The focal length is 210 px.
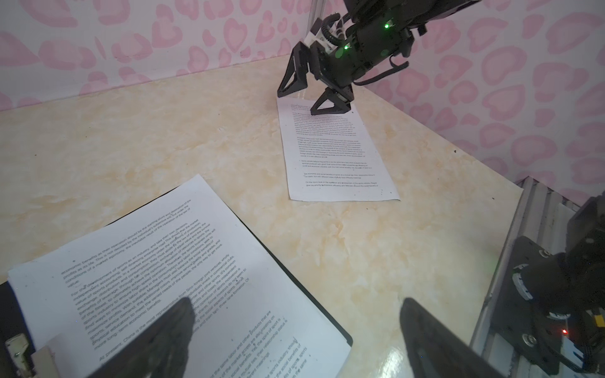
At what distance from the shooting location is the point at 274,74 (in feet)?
1.941

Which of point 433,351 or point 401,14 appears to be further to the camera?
point 401,14

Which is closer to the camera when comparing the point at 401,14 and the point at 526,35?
the point at 401,14

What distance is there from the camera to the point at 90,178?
308 millimetres

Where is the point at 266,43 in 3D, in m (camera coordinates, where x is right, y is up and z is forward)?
(-0.088, 0.421, 0.656)

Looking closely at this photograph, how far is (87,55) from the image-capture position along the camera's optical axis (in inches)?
16.16

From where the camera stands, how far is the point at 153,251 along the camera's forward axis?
259 mm

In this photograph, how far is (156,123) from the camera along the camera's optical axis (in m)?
0.398

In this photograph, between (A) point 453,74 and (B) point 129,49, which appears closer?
(B) point 129,49

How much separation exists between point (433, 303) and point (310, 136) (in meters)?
0.337

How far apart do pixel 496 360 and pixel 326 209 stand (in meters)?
0.265

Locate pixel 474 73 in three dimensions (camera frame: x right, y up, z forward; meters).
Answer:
(0.430, 0.258, 0.503)

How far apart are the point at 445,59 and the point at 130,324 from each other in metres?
0.766

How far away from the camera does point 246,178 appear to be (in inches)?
14.01

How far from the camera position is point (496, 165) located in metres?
0.542

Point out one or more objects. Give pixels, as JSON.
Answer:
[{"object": "metal clip", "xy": [16, 346]}]

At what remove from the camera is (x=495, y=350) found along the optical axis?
25.8cm

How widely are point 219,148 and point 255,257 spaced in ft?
0.683
